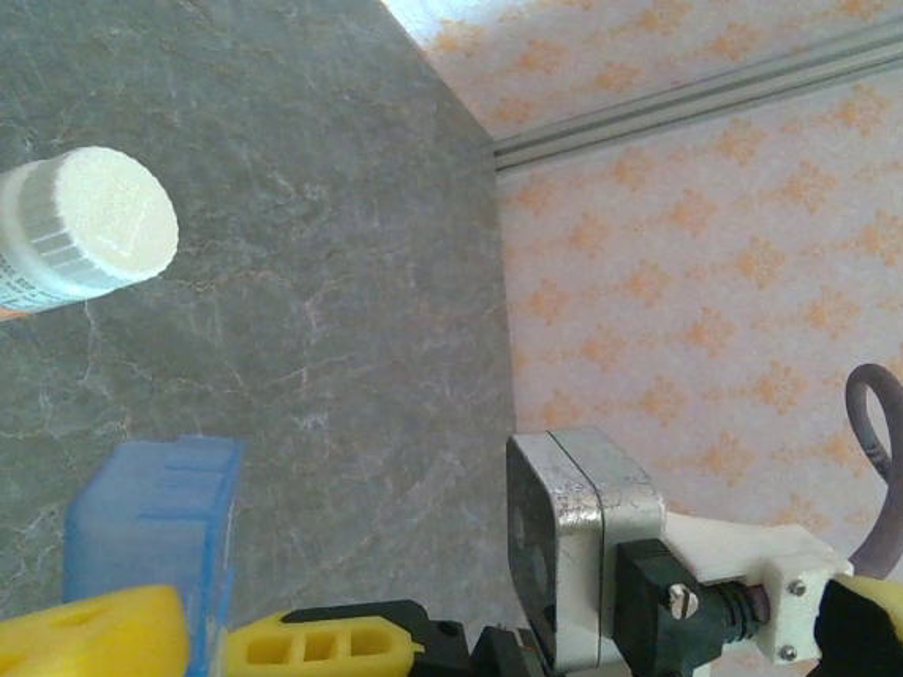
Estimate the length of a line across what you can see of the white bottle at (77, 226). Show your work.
True size ≈ 4.3 cm
Edge pixels: (60, 155), (95, 296)
Size in the image = sqrt((95 - 60)^2 + (296 - 155)^2) = 145 px
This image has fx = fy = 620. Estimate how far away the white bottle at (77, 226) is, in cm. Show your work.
Distance = focal length * true size / size in the image = 620 * 4.3 / 145 = 18.4 cm
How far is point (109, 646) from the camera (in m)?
0.07
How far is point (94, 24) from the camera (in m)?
0.28
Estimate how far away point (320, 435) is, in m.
0.39
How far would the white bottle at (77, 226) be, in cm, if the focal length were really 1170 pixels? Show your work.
Distance = focal length * true size / size in the image = 1170 * 4.3 / 145 = 34.7 cm
